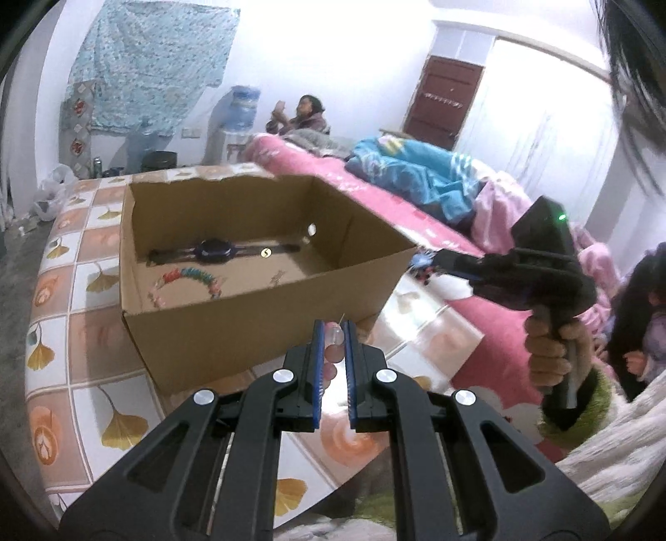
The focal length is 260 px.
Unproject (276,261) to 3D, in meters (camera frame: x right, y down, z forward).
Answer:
(-0.088, -0.004, 0.375)

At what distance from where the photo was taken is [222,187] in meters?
0.316

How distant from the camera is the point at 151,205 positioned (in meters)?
0.259

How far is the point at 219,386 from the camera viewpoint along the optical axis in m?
0.200

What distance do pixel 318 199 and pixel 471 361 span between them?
37.4 centimetres

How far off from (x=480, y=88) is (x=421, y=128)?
3.186 ft

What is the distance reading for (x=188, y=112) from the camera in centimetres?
153.4

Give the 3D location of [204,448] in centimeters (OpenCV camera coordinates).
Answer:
(-3.5, 4.9, 4.8)

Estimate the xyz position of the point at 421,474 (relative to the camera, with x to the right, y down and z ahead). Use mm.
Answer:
(19, 47, 40)

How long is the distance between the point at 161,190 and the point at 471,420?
0.354 m

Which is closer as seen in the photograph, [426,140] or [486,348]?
[486,348]

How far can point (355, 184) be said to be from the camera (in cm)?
74.3

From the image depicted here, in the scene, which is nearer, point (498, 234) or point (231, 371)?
point (231, 371)

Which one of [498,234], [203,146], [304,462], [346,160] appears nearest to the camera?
[304,462]

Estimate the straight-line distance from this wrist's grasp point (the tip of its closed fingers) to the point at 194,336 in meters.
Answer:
0.098

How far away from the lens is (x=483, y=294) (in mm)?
253

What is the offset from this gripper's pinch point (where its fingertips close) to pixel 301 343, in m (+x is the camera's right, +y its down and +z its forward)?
(-0.035, 0.049, 0.130)

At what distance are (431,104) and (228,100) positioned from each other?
2351mm

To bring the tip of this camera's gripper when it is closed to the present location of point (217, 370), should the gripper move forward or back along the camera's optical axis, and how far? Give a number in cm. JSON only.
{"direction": "forward", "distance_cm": 6.4}

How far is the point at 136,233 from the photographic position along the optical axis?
0.262m

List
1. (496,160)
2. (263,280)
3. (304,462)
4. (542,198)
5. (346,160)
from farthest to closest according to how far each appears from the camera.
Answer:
(496,160), (346,160), (263,280), (542,198), (304,462)

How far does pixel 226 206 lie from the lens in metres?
0.338

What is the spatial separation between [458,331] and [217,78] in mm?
2263

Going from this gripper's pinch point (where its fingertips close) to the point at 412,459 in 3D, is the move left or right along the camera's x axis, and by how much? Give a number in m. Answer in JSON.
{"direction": "right", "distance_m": 0.018}

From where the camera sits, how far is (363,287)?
0.852 feet

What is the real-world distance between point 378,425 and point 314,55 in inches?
103.41

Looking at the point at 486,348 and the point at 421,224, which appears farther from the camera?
the point at 421,224
